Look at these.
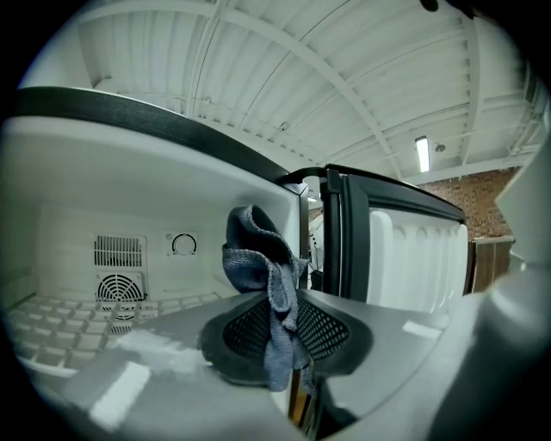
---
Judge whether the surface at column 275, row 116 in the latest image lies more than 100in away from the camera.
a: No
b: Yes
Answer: a
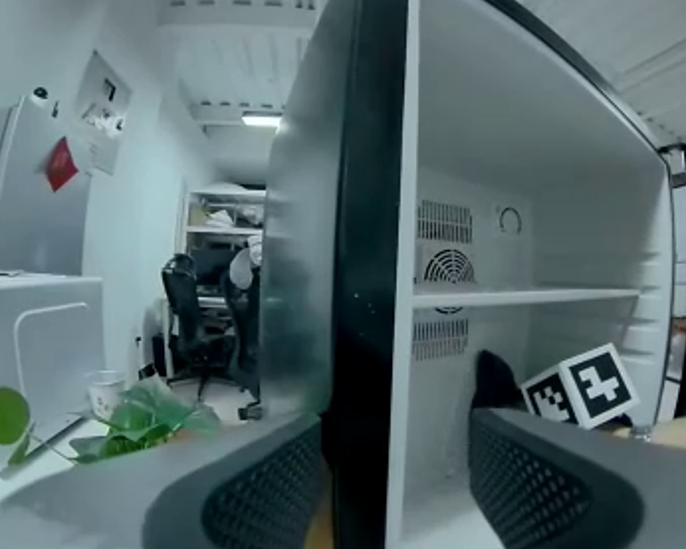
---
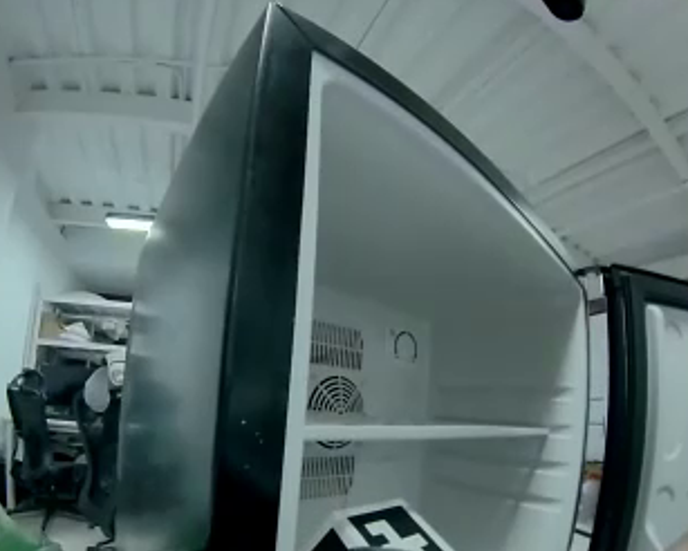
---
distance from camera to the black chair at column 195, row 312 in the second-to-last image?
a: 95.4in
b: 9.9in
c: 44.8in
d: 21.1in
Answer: a
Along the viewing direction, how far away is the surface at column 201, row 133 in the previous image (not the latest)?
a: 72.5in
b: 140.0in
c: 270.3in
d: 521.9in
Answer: b
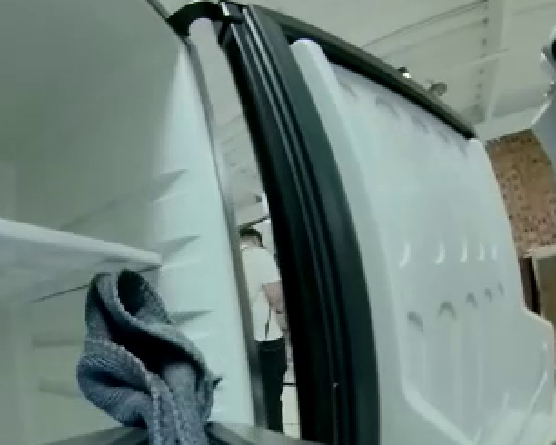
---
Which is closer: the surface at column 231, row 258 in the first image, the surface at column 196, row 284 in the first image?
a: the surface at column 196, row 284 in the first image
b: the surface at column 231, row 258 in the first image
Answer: b
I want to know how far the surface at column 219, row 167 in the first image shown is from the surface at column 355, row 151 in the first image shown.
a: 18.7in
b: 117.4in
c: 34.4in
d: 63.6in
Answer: b
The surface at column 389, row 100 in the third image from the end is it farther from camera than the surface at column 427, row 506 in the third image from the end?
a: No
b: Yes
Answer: a
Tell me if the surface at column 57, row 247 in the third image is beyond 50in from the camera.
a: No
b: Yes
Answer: b
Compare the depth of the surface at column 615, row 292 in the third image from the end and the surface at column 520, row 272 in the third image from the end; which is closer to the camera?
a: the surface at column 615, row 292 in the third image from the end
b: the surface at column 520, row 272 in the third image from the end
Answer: a
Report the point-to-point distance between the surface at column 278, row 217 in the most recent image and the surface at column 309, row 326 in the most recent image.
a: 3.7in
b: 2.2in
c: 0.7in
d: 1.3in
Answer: b
